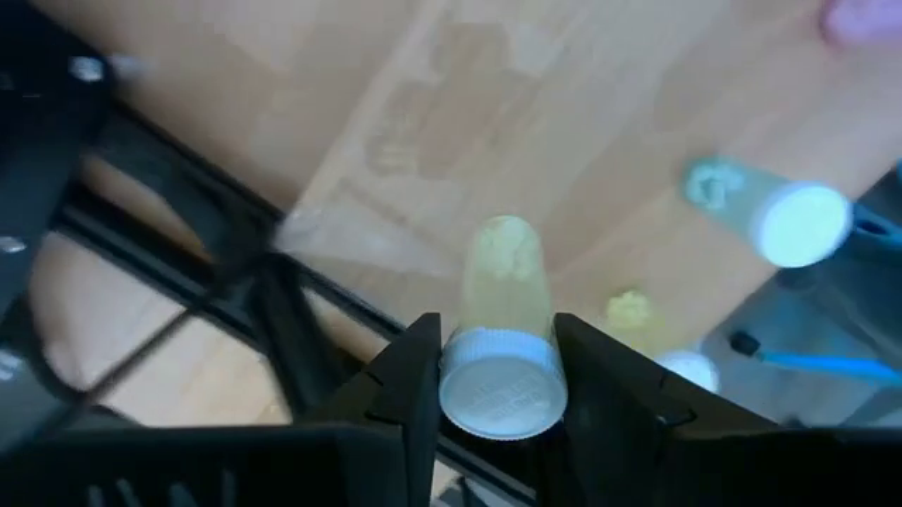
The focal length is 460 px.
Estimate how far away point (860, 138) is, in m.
0.187
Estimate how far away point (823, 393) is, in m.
1.309
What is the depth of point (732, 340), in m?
1.248
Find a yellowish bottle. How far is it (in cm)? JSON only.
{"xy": [502, 389], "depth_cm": 9.1}
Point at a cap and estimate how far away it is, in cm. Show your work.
Position in the image: (799, 230)
Opposite edges: (772, 195), (831, 254)
Size in pixels = √((831 − 772)² + (254 − 195)²) = 83 px
Real size ≈ 2.7 cm
Depth = focal length × real size / size in pixels = 460 × 2.7 / 83 = 15.0 cm
